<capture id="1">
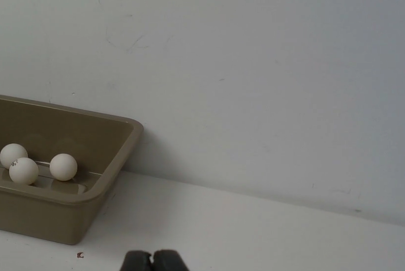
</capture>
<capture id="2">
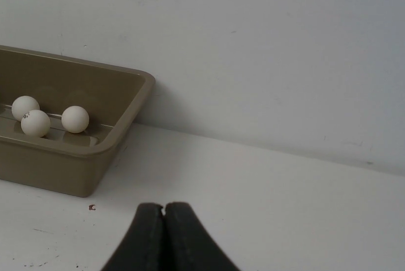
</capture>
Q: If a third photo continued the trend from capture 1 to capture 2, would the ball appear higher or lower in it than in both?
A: higher
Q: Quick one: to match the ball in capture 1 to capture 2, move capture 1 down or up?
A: up
